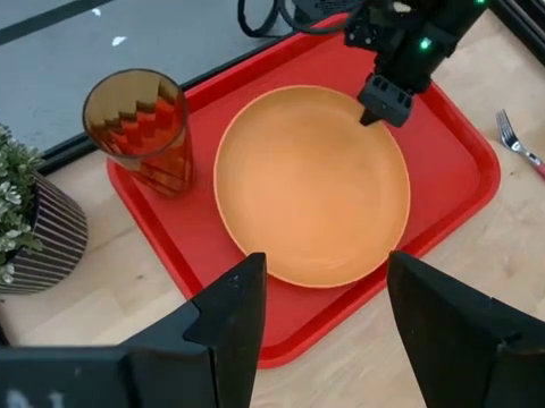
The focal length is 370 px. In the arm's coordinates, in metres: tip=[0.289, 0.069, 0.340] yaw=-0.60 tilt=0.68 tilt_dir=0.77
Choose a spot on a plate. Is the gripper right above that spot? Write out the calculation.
Plate: pixel (312, 186)
Spot straight below the gripper: (258, 313)
Error right in the picture ≈ 0.066 m
Error up in the picture ≈ 0.160 m
Picture right, in the arm's axes = (cos(yaw), sin(yaw)) = (cos(-0.60), sin(-0.60)) = (0.825, -0.565)
Picture up, in the arm's axes = (-sin(yaw), cos(yaw)) = (0.565, 0.825)
Move = error right · picture right + error up · picture up = 0.066 · (0.825, -0.565) + 0.160 · (0.565, 0.825) = (0.145, 0.095) m
Target = tip + move = (0.289, 0.069) + (0.145, 0.095) = (0.434, 0.164) m
Distance to move = √(0.145² + 0.095²) = 0.173 m
Lined up (within 0.02 m)? 0.173 ≥ 0.02, so no
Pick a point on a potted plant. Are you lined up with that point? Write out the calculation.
Potted plant: pixel (8, 227)
Spot straight below the gripper: (258, 313)
Error right in the picture ≈ -0.206 m
Error up in the picture ≈ 0.058 m
Picture right, in the arm's axes = (cos(yaw), sin(yaw)) = (cos(-0.60), sin(-0.60)) = (0.825, -0.565)
Picture up, in the arm's axes = (-sin(yaw), cos(yaw)) = (0.565, 0.825)
Move = error right · picture right + error up · picture up = -0.206 · (0.825, -0.565) + 0.058 · (0.565, 0.825) = (-0.137, 0.164) m
Target = tip + move = (0.289, 0.069) + (-0.137, 0.164) = (0.152, 0.233) m
Distance to move = √((-0.137)² + 0.164²) = 0.214 m
Lined up (within 0.02 m)? 0.214 ≥ 0.02, so no
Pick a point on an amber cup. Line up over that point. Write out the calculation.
Amber cup: pixel (136, 108)
Spot straight below the gripper: (258, 313)
Error right in the picture ≈ -0.135 m
Error up in the picture ≈ 0.195 m
Picture right, in the arm's axes = (cos(yaw), sin(yaw)) = (cos(-0.60), sin(-0.60)) = (0.825, -0.565)
Picture up, in the arm's axes = (-sin(yaw), cos(yaw)) = (0.565, 0.825)
Move = error right · picture right + error up · picture up = -0.135 · (0.825, -0.565) + 0.195 · (0.565, 0.825) = (-0.001, 0.237) m
Target = tip + move = (0.289, 0.069) + (-0.001, 0.237) = (0.288, 0.306) m
Distance to move = √((-0.001)² + 0.237²) = 0.237 m
Lined up before the move (within 0.02 m)? 0.237 ≥ 0.02, so no
